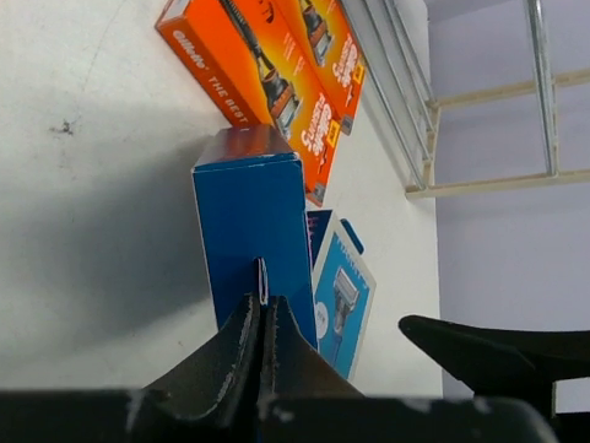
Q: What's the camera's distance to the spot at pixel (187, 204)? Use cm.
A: 31.2 centimetres
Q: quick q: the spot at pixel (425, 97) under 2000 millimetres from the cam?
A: Yes
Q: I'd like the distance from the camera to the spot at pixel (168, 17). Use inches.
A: 11.6 inches
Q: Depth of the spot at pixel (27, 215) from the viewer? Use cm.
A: 22.0 centimetres
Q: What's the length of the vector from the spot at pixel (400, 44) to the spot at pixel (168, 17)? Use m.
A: 0.419 metres
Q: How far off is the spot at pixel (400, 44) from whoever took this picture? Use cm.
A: 64.0 centimetres
